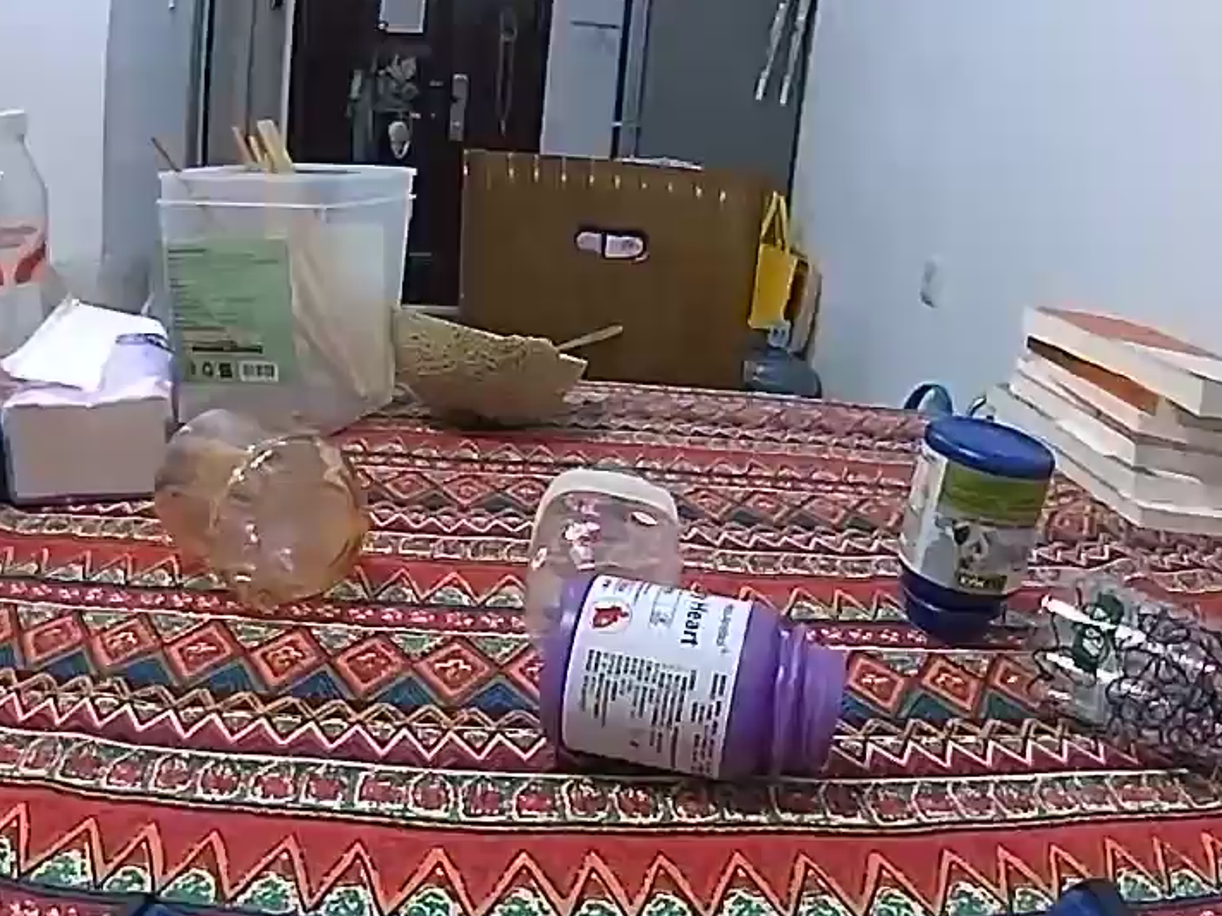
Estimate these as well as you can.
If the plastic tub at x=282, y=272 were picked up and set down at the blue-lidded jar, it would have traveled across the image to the right.
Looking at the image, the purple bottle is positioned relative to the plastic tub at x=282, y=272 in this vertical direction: down.
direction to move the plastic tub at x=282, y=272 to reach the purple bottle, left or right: right
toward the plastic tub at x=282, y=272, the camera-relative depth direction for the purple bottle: farther
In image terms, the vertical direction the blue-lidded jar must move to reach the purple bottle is down.
